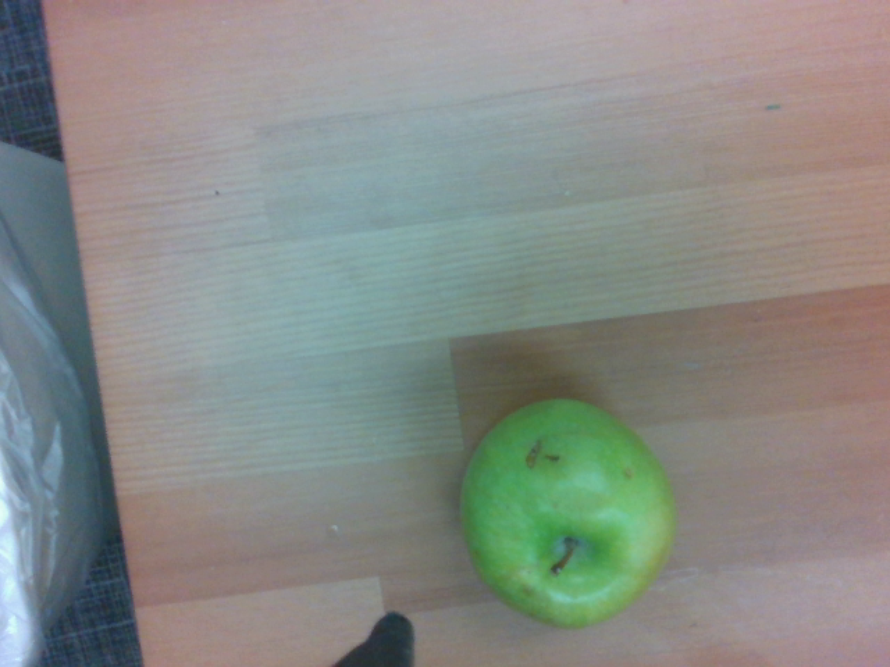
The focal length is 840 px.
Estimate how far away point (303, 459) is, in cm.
29.8
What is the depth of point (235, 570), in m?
0.30
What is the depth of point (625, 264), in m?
0.29
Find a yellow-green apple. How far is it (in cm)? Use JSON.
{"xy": [569, 513], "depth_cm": 24.8}
